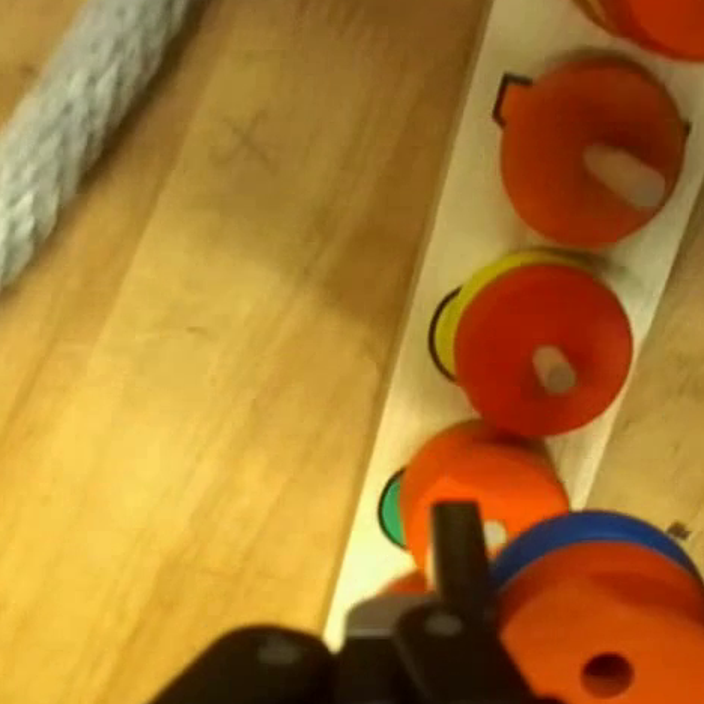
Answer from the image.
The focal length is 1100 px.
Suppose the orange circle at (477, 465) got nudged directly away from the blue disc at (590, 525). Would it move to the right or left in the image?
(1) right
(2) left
2
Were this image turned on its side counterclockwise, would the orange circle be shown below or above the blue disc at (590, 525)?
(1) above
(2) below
2
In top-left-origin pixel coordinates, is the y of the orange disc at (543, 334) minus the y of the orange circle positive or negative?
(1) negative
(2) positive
1
